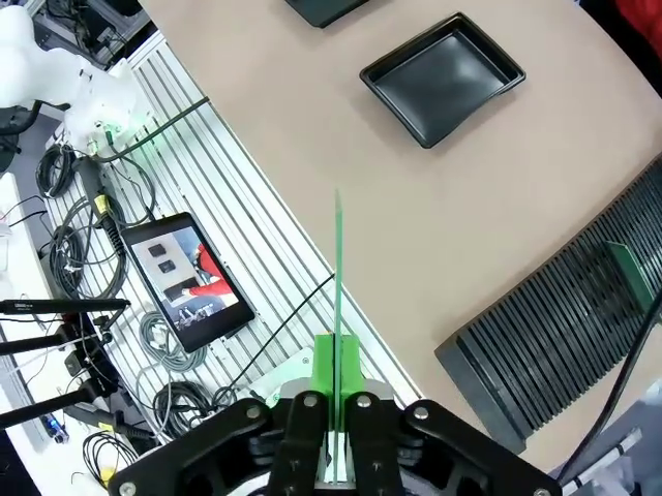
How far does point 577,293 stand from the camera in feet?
1.301

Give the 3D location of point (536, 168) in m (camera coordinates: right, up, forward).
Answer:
(0.274, 0.120, 0.429)

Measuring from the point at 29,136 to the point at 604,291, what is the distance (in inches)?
114.83

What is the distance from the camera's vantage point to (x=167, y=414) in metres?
0.646

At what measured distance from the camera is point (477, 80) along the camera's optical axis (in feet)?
1.462

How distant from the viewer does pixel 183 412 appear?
651mm

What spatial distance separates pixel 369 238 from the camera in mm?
471

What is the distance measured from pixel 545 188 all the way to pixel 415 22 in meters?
0.307

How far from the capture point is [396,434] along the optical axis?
98 mm

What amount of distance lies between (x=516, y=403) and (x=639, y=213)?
1.013 ft

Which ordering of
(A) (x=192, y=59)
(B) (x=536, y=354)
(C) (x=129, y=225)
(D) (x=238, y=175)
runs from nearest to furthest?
(B) (x=536, y=354) < (A) (x=192, y=59) < (D) (x=238, y=175) < (C) (x=129, y=225)

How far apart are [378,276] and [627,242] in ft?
1.142

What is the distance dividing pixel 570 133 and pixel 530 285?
0.225 meters

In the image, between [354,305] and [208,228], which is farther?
[208,228]

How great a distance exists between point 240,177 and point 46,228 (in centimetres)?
61.7

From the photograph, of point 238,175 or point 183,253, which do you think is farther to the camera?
point 238,175

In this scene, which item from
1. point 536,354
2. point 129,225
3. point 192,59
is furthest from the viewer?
point 129,225

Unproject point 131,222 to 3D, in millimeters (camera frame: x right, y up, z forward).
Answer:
(-418, 77, 708)

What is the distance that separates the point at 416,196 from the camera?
0.461 m

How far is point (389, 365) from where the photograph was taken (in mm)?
591

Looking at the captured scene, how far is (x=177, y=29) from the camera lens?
0.549 meters

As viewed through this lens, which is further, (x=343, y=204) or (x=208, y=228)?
(x=208, y=228)

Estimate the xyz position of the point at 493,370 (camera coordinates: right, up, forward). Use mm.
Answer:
(203, -137, 414)
